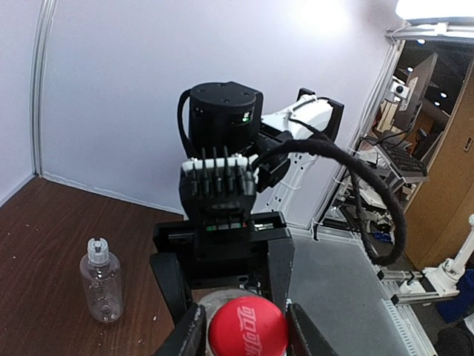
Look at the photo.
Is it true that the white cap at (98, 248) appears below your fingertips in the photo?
No.

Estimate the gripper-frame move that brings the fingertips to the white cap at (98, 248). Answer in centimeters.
22cm to the left, 13cm down, 18cm forward.

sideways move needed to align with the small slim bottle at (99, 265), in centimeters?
22cm to the left.

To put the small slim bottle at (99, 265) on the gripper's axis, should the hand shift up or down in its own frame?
Down.

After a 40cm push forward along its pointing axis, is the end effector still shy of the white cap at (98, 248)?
no

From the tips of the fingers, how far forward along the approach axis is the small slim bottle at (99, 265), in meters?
Approximately 0.17m.

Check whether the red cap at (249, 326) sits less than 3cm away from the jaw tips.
yes

